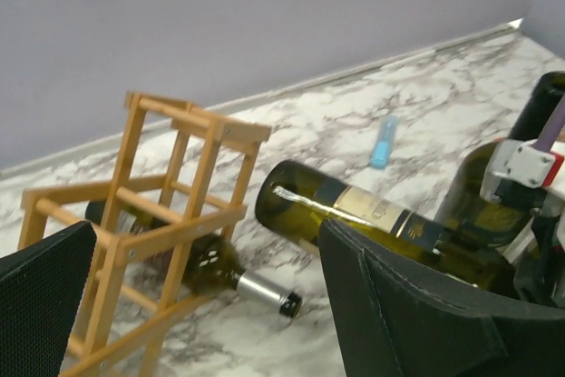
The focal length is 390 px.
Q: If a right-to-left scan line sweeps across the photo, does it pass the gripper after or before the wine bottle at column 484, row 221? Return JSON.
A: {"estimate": "after"}
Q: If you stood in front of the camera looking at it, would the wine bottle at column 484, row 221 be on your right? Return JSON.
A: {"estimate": "no"}
